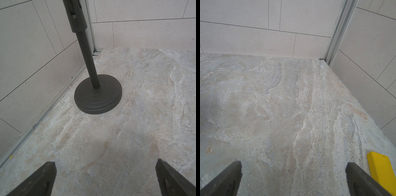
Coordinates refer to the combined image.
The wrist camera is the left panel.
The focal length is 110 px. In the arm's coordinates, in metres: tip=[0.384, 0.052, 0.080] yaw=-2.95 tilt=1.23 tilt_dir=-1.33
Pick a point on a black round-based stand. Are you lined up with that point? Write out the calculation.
Black round-based stand: at (98, 95)
Where the gripper would land, going straight down: (113, 182)
Error right in the image ≈ -0.024 m
Error up in the image ≈ 0.142 m
Image right, in the arm's axes = (cos(yaw), sin(yaw)) = (cos(-2.95), sin(-2.95)) = (-0.982, -0.190)
Image up, in the arm's axes = (-sin(yaw), cos(yaw)) = (0.190, -0.982)
Move = error right × image right + error up × image up = -0.024 × (-0.982, -0.190) + 0.142 × (0.190, -0.982) = (0.051, -0.135) m
Target = tip + move = (0.384, 0.052) + (0.051, -0.135) = (0.435, -0.083) m
Distance to move = √(0.051² + (-0.135)²) = 0.144 m
Lined up (within 0.02 m)? 0.144 ≥ 0.02, so no
